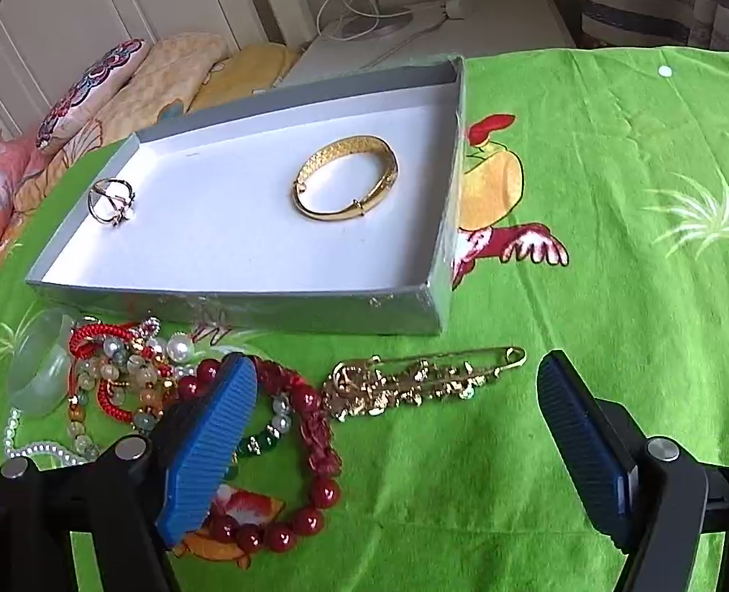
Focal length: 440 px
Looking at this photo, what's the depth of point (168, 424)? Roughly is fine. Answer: 9 centimeters
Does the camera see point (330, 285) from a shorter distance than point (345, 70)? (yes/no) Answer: yes
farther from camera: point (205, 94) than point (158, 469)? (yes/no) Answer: yes
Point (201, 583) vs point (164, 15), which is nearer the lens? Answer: point (201, 583)
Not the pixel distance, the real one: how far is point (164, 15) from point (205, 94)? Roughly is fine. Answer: 34 centimeters
